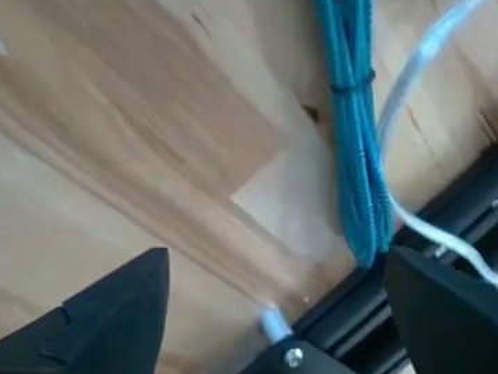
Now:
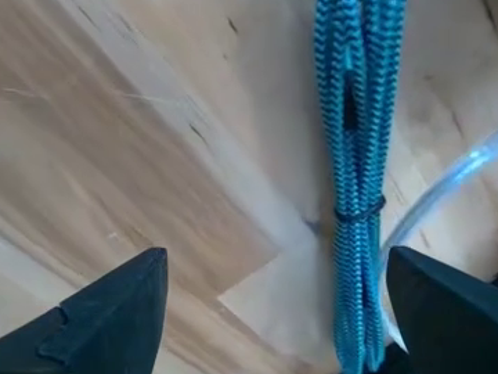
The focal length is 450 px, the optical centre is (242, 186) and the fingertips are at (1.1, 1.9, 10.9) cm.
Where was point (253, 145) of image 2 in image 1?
[251, 31]
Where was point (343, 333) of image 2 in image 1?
[353, 220]
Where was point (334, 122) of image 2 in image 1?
out of view
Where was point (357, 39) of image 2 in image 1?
out of view
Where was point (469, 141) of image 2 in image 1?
[439, 11]
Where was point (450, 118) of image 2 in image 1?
out of view
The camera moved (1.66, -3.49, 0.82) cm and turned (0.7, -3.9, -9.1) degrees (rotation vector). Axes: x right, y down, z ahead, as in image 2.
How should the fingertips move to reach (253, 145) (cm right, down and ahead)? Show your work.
Match in image 1: (251, 31)
Lens distortion: small
Corrected for the turn = (251, 31) rotated by (-0.7, 3.9, 9.1) degrees = (306, 42)
Parallax in y = 42 - 145 = -103 px
Pixels from centre = 42 - 186 = -144 px
Depth = (focal length * move down - pixels from centre * move ahead) / parallax = (450 * (-3.49) - (-144) * 0.82) / (-103) = (-1570.5 - (-118.08)) / (-103) = -1452.42 / (-103) = 14.1 cm
Right of the camera = (x - centre x) * depth / focal length = (253 - 242) * 14.1 / 450 = 0.3 cm
Down from the camera = (y - centre y) * depth / focal length = (145 - 186) * 14.1 / 450 = -1.3 cm
Offset = (right, down, depth) - fingertips = (0.3, -1.3, 14.1) - (1.1, 1.9, 10.9) = (-0.8, -3.2, 3.2) cm
Between the fingers? no
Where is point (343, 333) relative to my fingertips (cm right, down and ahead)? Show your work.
Match in image 1: (353, 220)
Lens distortion: small
Corrected for the turn = (353, 220) rotated by (-0.7, 3.9, 9.1) degrees = (379, 246)
Parallax in y = 246 - 333 = -87 px
Pixels from centre = 246 - 186 = 60 px
Depth = (focal length * move down - pixels from centre * move ahead) / parallax = (450 * (-3.49) - 60 * 0.82) / (-87) = (-1570.5 - 49.2) / (-87) = -1619.7 / (-87) = 18.6 cm
Right of the camera = (x - centre x) * depth / focal length = (343 - 242) * 18.6 / 450 = 4.2 cm
Down from the camera = (y - centre y) * depth / focal length = (333 - 186) * 18.6 / 450 = 6.1 cm
Offset = (right, down, depth) - fingertips = (4.2, 6.1, 18.6) - (1.1, 1.9, 10.9) = (3.1, 4.2, 7.7) cm
Between the fingers? no
